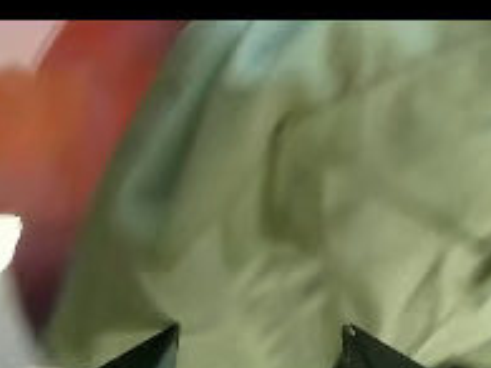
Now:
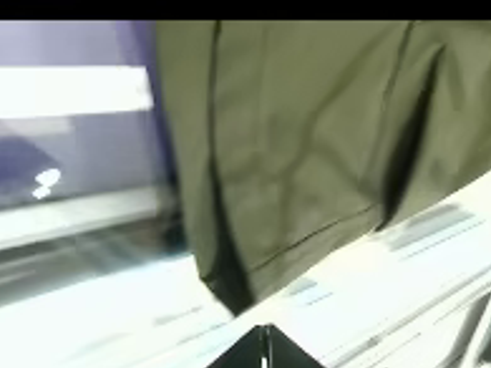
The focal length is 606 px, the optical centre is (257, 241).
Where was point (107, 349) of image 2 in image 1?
out of view
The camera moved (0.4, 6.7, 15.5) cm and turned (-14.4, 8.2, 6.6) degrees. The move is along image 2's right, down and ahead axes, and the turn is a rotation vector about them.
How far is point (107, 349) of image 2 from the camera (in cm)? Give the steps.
Same point in image 1: out of view, so can't triangulate
Depth ≈ 22.4 cm
